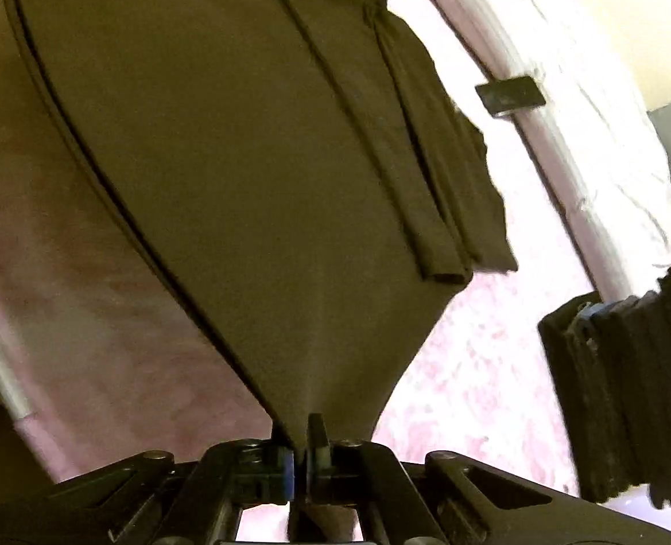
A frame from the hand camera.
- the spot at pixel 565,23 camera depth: 1027 millimetres
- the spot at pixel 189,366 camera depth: 268 millimetres
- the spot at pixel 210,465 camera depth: 80 millimetres
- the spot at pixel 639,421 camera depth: 511 millimetres
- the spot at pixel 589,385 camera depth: 571 millimetres
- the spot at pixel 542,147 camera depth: 819 millimetres
